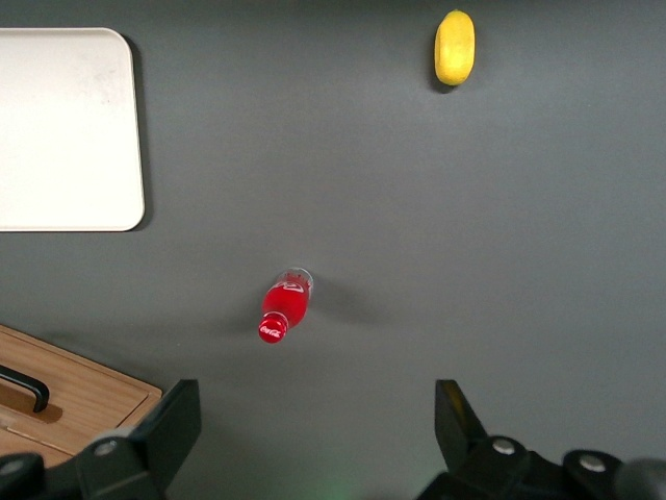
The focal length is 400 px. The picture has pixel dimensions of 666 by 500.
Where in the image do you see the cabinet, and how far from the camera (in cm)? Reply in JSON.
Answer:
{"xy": [73, 413], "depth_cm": 51.9}

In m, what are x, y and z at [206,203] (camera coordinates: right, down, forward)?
(-0.188, -0.067, 0.575)

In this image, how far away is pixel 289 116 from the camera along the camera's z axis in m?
0.555

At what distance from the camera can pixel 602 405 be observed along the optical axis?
0.623m

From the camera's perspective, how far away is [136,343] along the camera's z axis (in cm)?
60.8

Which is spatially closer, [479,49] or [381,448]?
[479,49]

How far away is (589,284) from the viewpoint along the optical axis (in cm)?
59.2

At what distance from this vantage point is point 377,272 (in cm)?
58.9

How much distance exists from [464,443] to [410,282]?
49.3 cm

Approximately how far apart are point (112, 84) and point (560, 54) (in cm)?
61.5

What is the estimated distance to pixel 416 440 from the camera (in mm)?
631

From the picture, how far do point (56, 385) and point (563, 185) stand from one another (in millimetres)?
762

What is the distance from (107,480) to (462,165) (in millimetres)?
558

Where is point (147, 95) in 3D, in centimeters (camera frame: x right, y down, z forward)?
(-26.5, -21.6, 55.3)

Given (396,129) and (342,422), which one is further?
(342,422)

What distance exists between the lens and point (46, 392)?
0.510 metres

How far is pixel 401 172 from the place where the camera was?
566 mm
